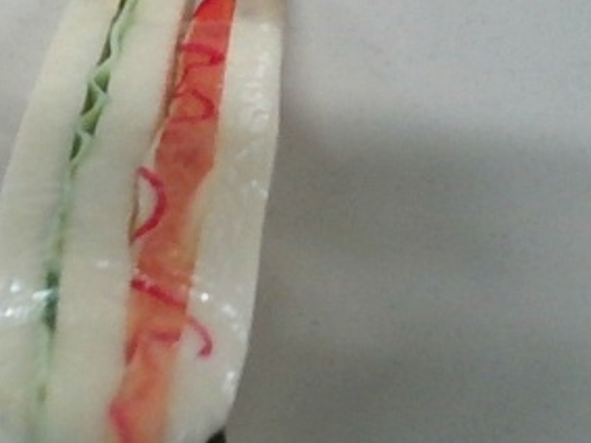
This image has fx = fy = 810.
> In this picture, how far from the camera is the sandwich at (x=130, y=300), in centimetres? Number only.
12.8
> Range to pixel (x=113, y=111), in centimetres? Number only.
14.6
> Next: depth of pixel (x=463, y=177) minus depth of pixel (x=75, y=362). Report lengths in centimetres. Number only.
8.0
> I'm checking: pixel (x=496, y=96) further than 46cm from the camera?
No.
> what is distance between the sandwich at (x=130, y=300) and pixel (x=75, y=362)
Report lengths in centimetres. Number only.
1.3
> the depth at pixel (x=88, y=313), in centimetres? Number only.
12.6
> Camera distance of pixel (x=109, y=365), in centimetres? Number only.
12.4
